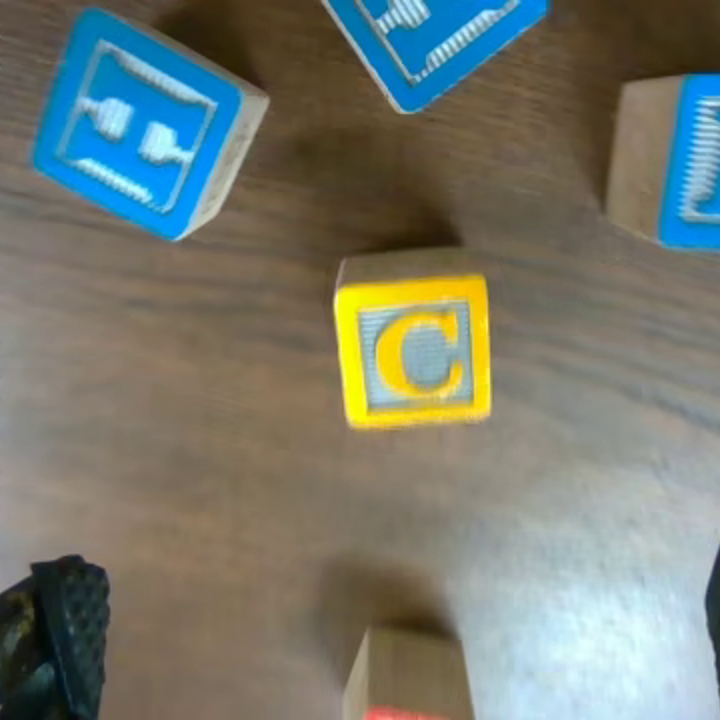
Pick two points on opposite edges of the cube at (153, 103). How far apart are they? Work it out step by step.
Real span ~ 3.2 cm
Endpoints: (102, 206), (183, 46)
Span in pixels = sqrt((183 - 102)**2 + (206 - 46)**2) = 179 px
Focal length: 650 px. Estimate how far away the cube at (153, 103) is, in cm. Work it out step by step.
Depth = focal length * real span / span in pixels = 650 * 3.2 / 179 = 11.6 cm
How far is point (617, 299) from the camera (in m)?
0.16
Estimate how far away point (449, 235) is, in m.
0.15
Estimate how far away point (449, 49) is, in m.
0.11
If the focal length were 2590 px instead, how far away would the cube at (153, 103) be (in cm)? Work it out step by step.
Depth = focal length * real span / span in pixels = 2590 * 3.2 / 179 = 46.3 cm
